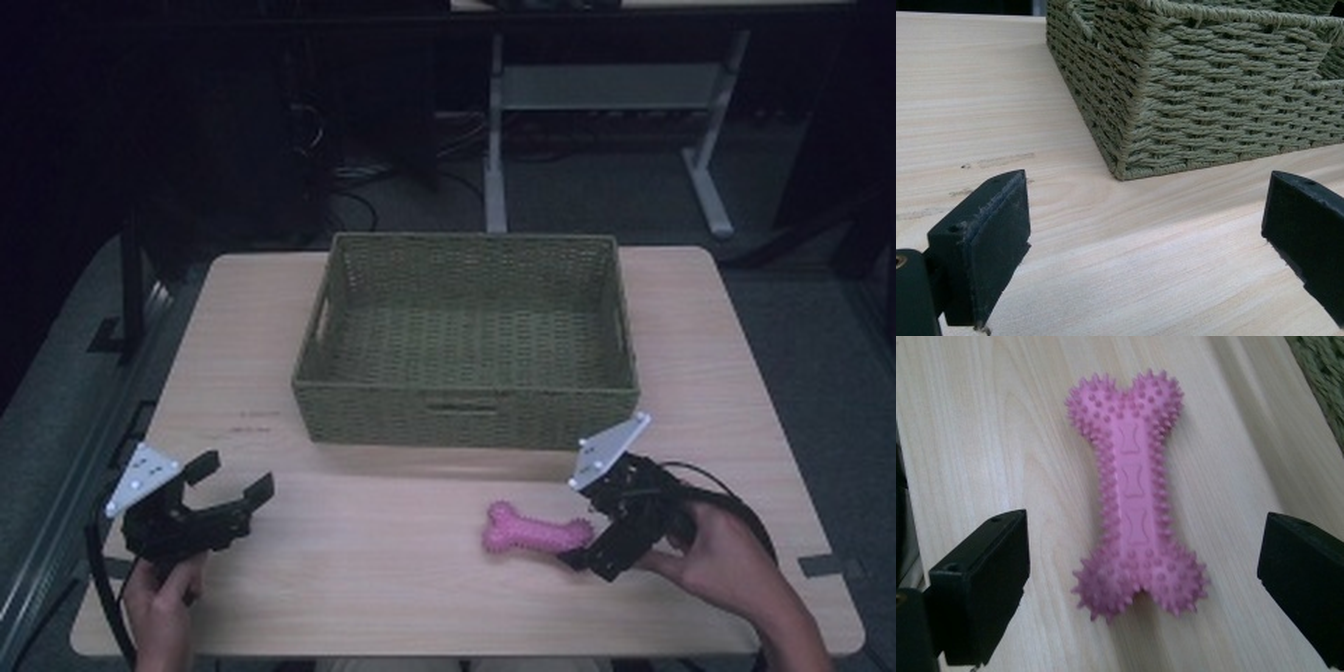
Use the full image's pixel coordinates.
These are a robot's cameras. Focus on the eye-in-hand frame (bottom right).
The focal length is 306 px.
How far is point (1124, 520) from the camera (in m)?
0.133
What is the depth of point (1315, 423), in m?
0.168
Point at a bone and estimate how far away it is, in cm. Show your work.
Position in the image: (1133, 486)
Endpoints: (1124, 388), (1141, 589)
Size in pixels = √((1141 − 1124)² + (589 − 388)²) = 202 px
True size ≈ 9.8 cm
Depth = focal length × true size ÷ size in pixels = 306 × 9.8 ÷ 202 = 14.8 cm
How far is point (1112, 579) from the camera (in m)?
0.127
